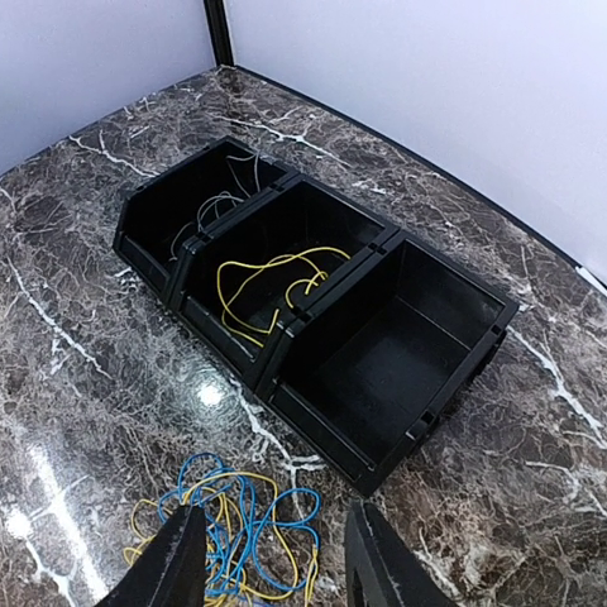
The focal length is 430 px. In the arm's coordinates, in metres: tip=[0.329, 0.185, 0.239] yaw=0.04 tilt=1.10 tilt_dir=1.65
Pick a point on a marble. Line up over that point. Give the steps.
Marble: pixel (62, 386)
Spot straight below the gripper: (300, 566)
Offset right in the image ≈ -0.230 m
Offset up in the image ≈ 0.155 m
Image right, in the arm's axes = (cos(yaw), sin(yaw)) = (cos(0.04), sin(0.04)) = (0.999, 0.040)
Image up, in the arm's axes = (-sin(yaw), cos(yaw)) = (-0.040, 0.999)
Move = offset right × image right + offset up × image up = -0.230 × (0.999, 0.040) + 0.155 × (-0.040, 0.999) = (-0.236, 0.146) m
Target = tip + move = (0.329, 0.185) + (-0.236, 0.146) = (0.093, 0.331) m
Distance to move = √((-0.236)² + 0.146²) = 0.278 m
Lined up to begin with (within 0.02 m)? 0.278 ≥ 0.02, so no
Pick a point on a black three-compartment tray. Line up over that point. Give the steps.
Black three-compartment tray: pixel (359, 361)
Spot straight below the gripper: (300, 566)
Offset right in the image ≈ 0.056 m
Offset up in the image ≈ 0.171 m
Image right, in the arm's axes = (cos(yaw), sin(yaw)) = (cos(0.04), sin(0.04)) = (0.999, 0.040)
Image up, in the arm's axes = (-sin(yaw), cos(yaw)) = (-0.040, 0.999)
Move = offset right × image right + offset up × image up = 0.056 × (0.999, 0.040) + 0.171 × (-0.040, 0.999) = (0.049, 0.173) m
Target = tip + move = (0.329, 0.185) + (0.049, 0.173) = (0.378, 0.358) m
Distance to move = √(0.049² + 0.173²) = 0.180 m
Lined up to begin with (within 0.02 m)? 0.180 ≥ 0.02, so no
